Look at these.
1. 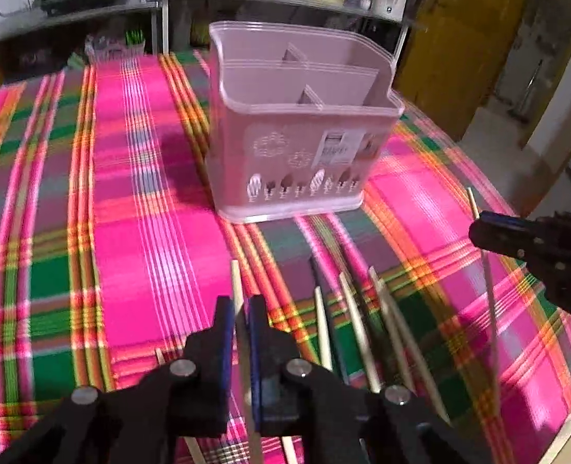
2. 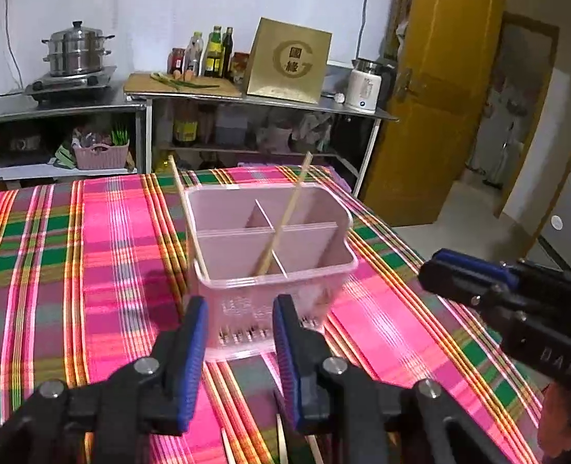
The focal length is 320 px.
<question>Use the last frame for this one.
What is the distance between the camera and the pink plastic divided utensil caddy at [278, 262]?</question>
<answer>I'd estimate 28.0 centimeters.</answer>
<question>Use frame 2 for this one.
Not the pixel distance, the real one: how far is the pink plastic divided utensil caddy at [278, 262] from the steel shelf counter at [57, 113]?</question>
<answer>About 104.1 centimeters, straight-line.</answer>
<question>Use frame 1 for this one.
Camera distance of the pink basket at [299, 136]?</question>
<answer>The depth is 22.0 centimeters.</answer>
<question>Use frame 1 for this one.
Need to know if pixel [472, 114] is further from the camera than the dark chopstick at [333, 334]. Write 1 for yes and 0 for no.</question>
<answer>1</answer>
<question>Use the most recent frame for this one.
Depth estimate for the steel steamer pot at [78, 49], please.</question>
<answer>It's roughly 85.7 centimeters from the lens.</answer>
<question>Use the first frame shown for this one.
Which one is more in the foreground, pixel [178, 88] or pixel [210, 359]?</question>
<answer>Pixel [210, 359] is nearer.</answer>
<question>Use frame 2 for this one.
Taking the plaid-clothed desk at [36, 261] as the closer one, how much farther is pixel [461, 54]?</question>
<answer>Pixel [461, 54] is 108.5 centimeters farther back.</answer>
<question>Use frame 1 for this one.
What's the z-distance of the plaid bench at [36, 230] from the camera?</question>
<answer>21.5 centimeters, roughly.</answer>
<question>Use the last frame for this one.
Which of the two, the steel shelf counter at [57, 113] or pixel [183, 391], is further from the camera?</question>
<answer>It's the steel shelf counter at [57, 113].</answer>
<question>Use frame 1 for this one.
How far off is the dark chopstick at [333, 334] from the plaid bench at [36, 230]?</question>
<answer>It's about 26.2 centimeters.</answer>
